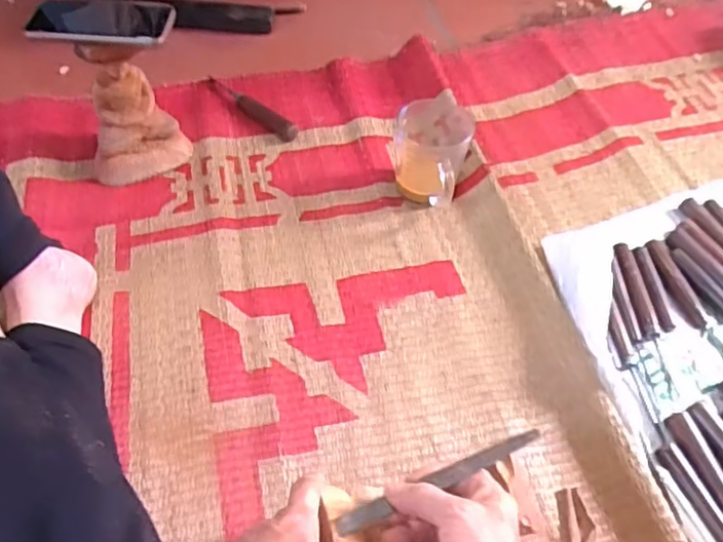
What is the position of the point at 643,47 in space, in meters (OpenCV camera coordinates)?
(0.420, -0.334, 0.976)

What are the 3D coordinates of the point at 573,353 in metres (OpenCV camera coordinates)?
(0.208, 0.082, 0.638)

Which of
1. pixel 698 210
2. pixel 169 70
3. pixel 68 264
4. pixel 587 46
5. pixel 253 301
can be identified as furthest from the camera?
pixel 587 46

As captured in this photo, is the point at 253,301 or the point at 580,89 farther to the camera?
the point at 580,89

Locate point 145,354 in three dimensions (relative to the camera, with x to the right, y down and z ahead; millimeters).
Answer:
(-219, 85, 627)

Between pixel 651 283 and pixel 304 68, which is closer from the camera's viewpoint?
pixel 651 283

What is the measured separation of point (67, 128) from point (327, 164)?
0.345 metres

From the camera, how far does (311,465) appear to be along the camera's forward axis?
1.900 feet

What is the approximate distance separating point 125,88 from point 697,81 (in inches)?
31.00

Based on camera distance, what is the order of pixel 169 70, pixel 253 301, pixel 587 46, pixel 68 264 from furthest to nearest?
pixel 587 46
pixel 169 70
pixel 253 301
pixel 68 264

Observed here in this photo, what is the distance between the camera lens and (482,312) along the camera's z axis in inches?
27.09

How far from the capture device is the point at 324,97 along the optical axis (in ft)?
2.848

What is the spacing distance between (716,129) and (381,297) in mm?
539

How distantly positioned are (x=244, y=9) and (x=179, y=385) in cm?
59.7

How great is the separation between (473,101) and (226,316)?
470mm

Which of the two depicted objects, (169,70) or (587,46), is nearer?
(169,70)

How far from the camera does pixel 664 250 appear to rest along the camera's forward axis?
2.398ft

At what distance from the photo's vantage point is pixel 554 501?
0.570m

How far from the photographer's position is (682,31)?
3.305 feet

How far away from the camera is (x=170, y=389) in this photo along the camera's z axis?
60.8 cm

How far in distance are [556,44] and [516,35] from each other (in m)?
0.060

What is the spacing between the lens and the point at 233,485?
55.9cm

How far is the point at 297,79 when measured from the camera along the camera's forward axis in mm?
896
